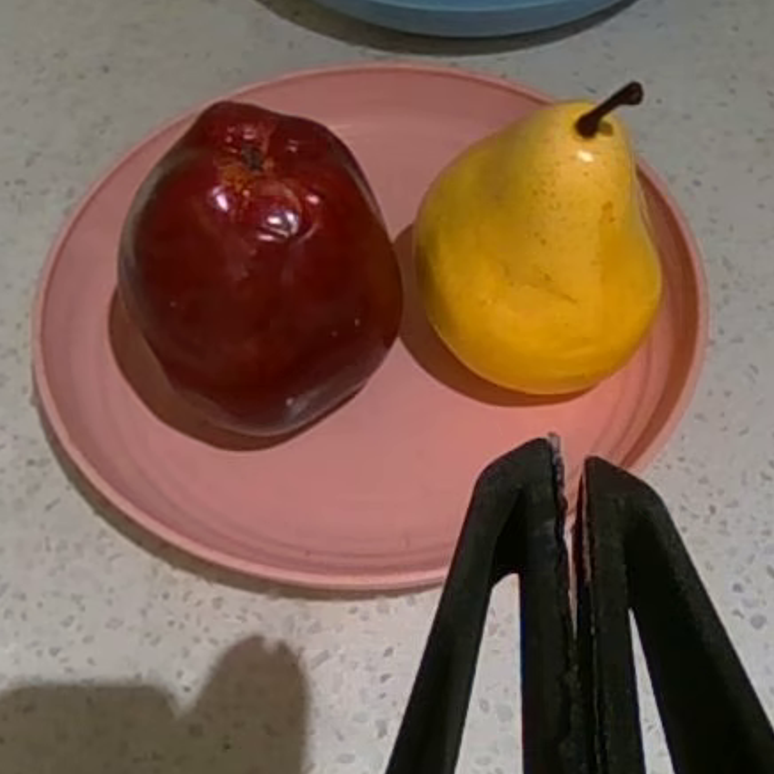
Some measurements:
To touch the apple and then the pear, should the gripper travel to the left or right?
right
Imagine looking back at the camera from the far side of the scene. Would the apple be on your left or right compared to the pear?
right
